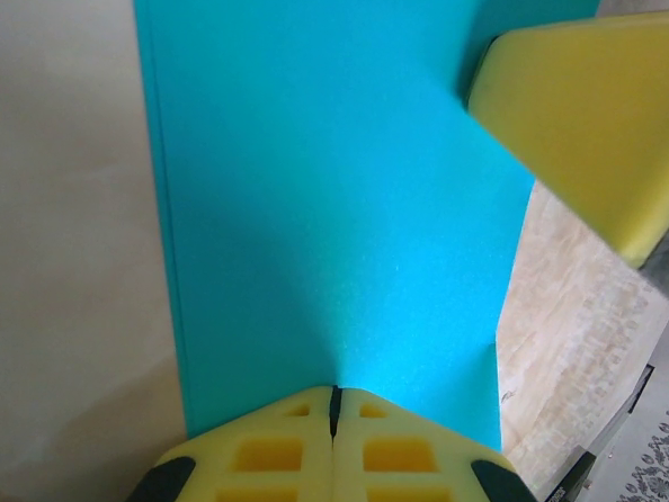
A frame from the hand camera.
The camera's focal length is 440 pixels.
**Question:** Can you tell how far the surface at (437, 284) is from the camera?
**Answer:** approximately 4 inches

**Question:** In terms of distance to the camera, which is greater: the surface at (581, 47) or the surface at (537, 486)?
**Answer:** the surface at (537, 486)

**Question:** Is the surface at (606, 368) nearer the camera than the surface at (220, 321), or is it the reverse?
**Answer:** the surface at (220, 321)

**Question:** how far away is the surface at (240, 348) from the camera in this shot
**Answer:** approximately 3 inches

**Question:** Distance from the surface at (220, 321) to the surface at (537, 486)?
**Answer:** approximately 14 inches

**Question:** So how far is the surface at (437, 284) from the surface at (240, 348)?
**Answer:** approximately 2 inches

